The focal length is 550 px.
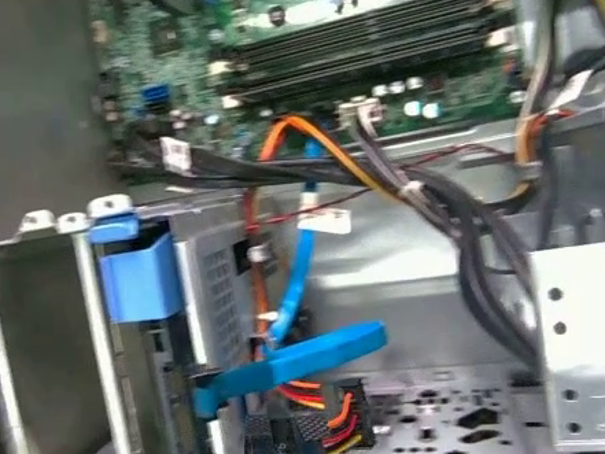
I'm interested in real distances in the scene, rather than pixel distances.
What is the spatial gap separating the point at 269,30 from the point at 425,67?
0.09 m

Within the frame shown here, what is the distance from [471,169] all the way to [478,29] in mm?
74

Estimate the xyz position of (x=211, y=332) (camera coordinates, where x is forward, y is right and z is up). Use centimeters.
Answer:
(21.7, -3.7, -4.3)

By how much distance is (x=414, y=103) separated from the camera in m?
0.30

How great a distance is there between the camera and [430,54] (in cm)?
27.6

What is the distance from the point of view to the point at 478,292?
0.692ft

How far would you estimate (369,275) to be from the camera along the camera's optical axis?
0.34 m

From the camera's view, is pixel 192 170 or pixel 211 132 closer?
pixel 192 170

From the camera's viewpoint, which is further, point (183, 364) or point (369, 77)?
point (369, 77)

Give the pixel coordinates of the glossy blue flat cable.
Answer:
[306, 362]

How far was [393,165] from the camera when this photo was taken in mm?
260

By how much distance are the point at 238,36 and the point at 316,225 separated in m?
0.13

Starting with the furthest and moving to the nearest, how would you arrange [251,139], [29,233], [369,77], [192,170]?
1. [251,139]
2. [369,77]
3. [192,170]
4. [29,233]

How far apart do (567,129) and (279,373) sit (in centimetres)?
14.8

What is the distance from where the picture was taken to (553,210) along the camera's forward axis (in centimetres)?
23.5

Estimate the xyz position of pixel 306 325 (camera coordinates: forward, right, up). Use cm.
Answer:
(32.1, 0.2, -5.8)

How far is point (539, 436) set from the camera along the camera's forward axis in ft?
0.80

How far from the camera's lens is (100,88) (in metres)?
0.34
